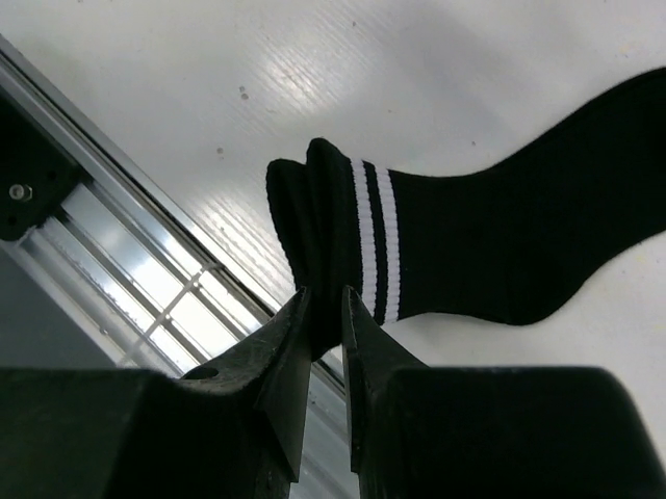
depth of the surface at (436, 135): 255 millimetres
lens-to-surface at (459, 221) distance: 237 millimetres
the surface at (539, 280) depth: 242 millimetres
sensor-to-surface at (337, 374) distance: 258 millimetres
camera-to-surface at (258, 158) distance: 265 millimetres
closer one (the surface at (143, 392), the surface at (63, 280)): The surface at (143, 392)
